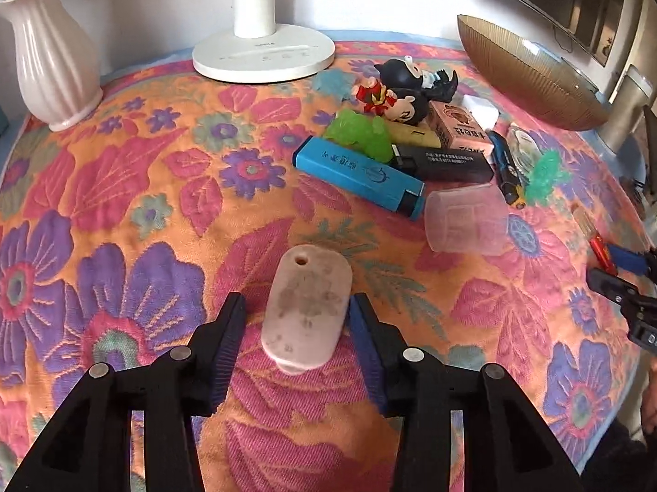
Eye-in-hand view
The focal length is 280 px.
Operator: camera to the pale pink oval stone tag at column 307, row 309 distance pls
A: 11.3 cm B: 7.4 cm
Robot: A
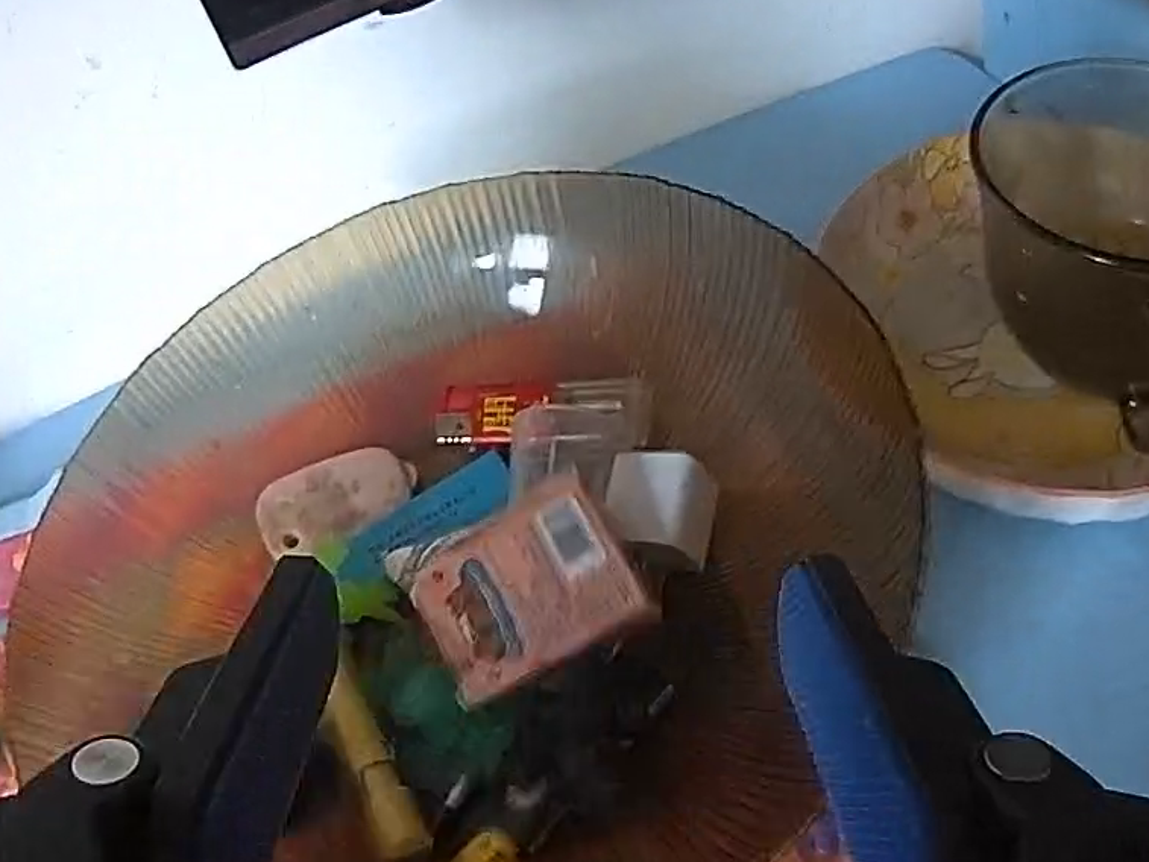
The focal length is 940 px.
Operator: camera to the plate at column 920, row 292 distance pls
A: 106.3 cm B: 191.5 cm C: 59.0 cm D: 32.8 cm
Robot: D
